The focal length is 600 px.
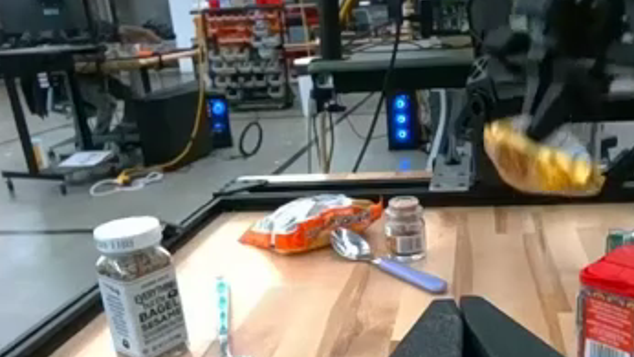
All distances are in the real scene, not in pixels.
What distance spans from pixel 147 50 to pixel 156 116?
2.092 feet

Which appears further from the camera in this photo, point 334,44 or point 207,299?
point 334,44

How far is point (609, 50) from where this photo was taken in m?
0.47

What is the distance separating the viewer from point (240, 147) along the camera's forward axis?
483.5 centimetres

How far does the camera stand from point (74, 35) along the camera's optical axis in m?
4.43

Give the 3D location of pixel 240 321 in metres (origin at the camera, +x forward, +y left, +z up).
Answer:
(0.518, 0.064, -0.124)

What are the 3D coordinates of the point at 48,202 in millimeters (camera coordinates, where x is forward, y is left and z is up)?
(4200, 1754, -169)

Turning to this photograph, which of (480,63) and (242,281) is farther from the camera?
(480,63)

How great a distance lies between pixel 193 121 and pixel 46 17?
3.910 ft

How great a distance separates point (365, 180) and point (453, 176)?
0.13 meters

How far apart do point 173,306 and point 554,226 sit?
419 millimetres

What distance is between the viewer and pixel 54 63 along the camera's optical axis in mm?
4271

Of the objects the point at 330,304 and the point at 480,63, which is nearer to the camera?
the point at 330,304

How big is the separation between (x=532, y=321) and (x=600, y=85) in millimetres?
207

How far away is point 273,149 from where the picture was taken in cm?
469.7

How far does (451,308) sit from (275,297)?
0.47 meters

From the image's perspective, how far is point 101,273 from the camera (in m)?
0.46

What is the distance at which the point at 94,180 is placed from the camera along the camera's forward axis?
4.58 m

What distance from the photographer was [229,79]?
5.26 m

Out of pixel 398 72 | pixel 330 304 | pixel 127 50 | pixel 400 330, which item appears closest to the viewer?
pixel 400 330

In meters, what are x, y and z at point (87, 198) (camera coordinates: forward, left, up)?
(4.203, 1.511, -0.145)

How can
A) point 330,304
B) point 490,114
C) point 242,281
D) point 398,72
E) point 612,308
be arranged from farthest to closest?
point 398,72 → point 490,114 → point 242,281 → point 330,304 → point 612,308

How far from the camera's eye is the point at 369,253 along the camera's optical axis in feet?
2.00
